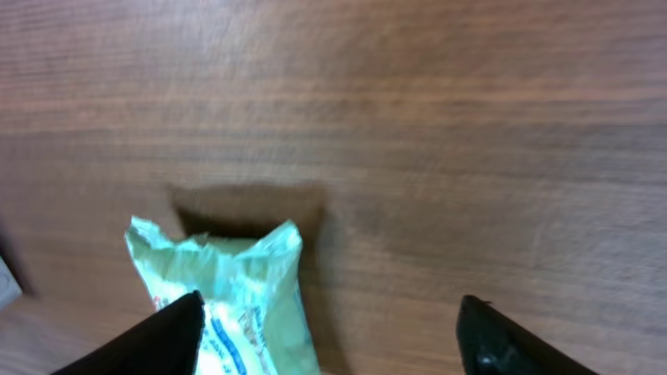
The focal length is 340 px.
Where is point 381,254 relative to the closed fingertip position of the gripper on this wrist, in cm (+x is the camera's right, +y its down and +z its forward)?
(2.2, -0.6, 5.0)

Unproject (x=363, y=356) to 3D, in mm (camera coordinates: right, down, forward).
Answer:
(17, 91, 179)

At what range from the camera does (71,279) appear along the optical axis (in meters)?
0.21

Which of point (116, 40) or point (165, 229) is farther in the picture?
point (165, 229)

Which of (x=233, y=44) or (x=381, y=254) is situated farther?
(x=381, y=254)

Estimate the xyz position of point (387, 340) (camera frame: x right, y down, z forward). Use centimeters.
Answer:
(2.8, 7.7, 16.9)

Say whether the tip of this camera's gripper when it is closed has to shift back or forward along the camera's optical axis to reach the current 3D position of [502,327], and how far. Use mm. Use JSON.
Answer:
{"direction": "back", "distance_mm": 22}

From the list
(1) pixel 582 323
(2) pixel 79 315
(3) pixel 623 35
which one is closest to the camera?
(3) pixel 623 35

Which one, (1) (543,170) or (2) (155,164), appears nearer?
(1) (543,170)

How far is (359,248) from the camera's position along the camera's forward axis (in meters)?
0.15

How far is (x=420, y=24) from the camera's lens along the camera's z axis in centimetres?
10.1

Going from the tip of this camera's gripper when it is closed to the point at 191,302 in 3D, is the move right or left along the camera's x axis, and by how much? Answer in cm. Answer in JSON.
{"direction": "left", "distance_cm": 3.6}

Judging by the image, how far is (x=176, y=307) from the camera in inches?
3.19

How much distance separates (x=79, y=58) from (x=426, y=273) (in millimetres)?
168

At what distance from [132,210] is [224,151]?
6.9 cm

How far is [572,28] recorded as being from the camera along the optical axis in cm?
9.3

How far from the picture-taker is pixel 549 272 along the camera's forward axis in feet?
0.42

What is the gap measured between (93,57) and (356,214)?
0.12 m

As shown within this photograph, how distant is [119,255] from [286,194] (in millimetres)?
117

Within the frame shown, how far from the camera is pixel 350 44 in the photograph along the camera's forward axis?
0.356 ft

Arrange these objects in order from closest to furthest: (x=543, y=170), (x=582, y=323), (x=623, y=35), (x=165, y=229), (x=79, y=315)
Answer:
(x=623, y=35) < (x=543, y=170) < (x=582, y=323) < (x=165, y=229) < (x=79, y=315)

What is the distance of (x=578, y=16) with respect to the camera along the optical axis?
0.299 feet

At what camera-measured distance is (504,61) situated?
3.95 inches

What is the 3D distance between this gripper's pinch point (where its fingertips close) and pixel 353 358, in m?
0.11

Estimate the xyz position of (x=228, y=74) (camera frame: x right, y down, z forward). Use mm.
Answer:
(-37, -41, 123)

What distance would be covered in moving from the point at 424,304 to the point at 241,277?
0.08 metres
